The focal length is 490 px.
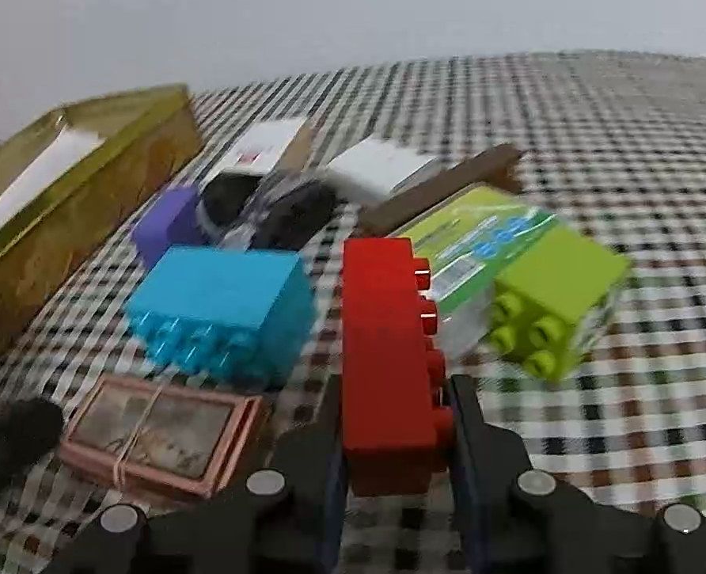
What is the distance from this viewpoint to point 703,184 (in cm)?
19.2

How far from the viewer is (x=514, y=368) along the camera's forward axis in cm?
13.7

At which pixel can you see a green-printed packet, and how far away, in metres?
(476, 234), 0.154 metres

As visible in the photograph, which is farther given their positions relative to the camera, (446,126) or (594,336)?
(446,126)

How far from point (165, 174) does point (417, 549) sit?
255 millimetres

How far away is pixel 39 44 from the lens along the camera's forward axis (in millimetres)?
382

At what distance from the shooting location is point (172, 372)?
165 mm

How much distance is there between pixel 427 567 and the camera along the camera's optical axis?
9.7 cm

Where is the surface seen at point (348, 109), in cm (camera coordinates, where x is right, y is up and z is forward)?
(-0.4, 12.4, 32.5)

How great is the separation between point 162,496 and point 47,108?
490 millimetres

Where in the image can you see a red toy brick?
(389, 352)

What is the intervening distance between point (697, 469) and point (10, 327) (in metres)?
0.275

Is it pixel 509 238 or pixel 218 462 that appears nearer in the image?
pixel 218 462

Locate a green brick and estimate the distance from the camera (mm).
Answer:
(556, 305), 124 mm

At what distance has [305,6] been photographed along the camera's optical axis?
0.391 meters

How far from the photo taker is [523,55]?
15.81 inches

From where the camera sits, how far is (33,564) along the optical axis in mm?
105

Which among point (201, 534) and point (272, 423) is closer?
point (201, 534)

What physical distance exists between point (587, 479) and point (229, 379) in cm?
11.1

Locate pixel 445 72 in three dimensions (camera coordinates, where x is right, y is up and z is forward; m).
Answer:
(0.075, 0.180, 0.375)
